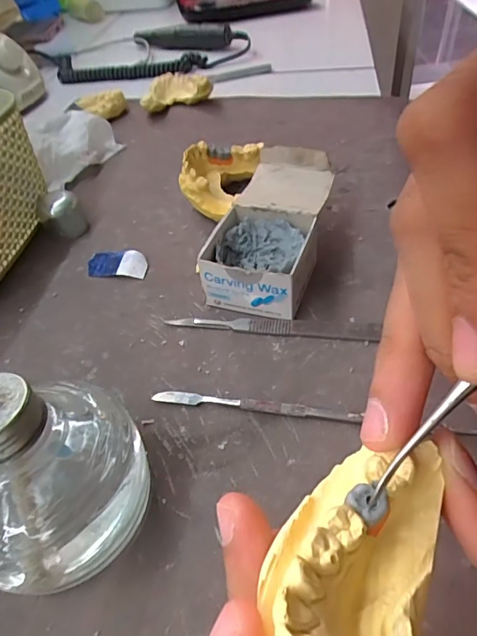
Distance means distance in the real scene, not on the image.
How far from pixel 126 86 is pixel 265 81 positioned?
0.546 feet

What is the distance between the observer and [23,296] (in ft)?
0.961

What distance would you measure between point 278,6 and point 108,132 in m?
0.409

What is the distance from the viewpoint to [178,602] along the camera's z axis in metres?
0.166

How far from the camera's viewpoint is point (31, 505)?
0.514ft

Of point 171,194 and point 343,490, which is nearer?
point 343,490

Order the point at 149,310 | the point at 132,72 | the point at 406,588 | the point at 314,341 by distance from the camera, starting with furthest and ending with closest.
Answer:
the point at 132,72 > the point at 149,310 > the point at 314,341 > the point at 406,588

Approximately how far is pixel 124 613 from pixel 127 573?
0.013 m

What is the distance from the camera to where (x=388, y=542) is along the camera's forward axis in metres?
0.097

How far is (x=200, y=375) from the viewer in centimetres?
23.8

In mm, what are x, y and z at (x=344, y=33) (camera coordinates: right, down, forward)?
(230, -618, 988)

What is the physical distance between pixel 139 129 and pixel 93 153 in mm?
76

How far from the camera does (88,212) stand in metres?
0.349

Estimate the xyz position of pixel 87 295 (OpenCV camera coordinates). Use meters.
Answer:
(-0.095, -0.014, 0.288)

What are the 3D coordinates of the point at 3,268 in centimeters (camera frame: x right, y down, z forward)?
(-15.3, -3.2, 29.6)

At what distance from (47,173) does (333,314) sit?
0.891 ft

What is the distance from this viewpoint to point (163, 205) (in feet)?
1.145

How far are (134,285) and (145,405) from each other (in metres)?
0.092

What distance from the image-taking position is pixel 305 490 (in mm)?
193

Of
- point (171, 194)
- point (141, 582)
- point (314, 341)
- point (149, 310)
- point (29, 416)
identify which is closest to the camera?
point (29, 416)

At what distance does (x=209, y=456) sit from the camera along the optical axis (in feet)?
0.673

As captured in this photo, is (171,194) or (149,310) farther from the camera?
(171,194)

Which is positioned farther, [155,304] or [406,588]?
[155,304]
